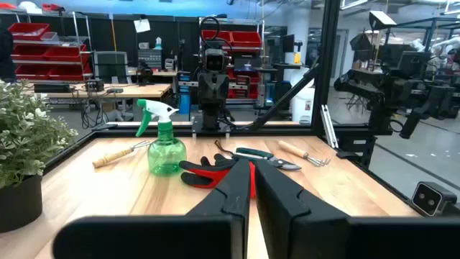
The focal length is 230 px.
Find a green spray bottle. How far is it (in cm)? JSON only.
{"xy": [167, 153], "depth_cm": 50.0}
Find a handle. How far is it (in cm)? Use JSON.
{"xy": [109, 157], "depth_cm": 55.6}
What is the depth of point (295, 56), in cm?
412.3
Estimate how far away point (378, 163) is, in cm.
265.8
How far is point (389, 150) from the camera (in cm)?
307.2
